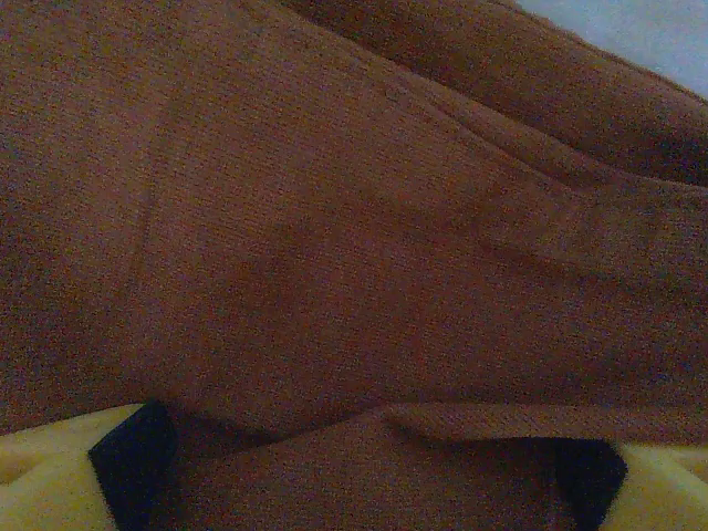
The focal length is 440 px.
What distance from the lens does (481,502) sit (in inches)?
4.24

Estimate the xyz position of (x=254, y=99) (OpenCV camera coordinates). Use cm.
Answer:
(-2.4, -4.1, 10.7)

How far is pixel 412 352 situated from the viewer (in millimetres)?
110

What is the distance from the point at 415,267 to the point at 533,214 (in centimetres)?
3.3

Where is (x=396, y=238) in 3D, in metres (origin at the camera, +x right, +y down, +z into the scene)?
(0.011, -0.007, 0.111)

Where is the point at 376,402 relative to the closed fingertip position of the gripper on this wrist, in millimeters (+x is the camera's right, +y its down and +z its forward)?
(5, 4, 13)

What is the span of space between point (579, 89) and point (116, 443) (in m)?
0.127

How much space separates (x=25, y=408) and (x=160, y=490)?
0.039m

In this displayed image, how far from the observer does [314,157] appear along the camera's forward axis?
109 mm

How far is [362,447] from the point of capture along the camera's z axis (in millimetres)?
104

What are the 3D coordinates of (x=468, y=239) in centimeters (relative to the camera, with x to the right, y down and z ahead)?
(3.0, -0.7, 11.2)

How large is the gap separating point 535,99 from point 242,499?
0.122m

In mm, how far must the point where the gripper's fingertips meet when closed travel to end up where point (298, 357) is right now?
22

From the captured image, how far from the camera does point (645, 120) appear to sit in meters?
0.105

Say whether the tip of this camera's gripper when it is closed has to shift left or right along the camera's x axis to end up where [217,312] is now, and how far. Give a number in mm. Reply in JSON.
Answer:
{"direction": "left", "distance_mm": 35}

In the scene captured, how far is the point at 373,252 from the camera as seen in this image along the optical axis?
0.364 feet

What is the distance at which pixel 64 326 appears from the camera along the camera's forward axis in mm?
103

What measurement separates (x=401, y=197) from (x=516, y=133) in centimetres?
3.4

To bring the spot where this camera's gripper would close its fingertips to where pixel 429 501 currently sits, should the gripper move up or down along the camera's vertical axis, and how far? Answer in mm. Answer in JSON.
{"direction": "down", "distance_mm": 28}

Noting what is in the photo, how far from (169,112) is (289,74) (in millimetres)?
30

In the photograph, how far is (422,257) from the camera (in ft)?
0.368

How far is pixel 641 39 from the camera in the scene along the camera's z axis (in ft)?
0.316
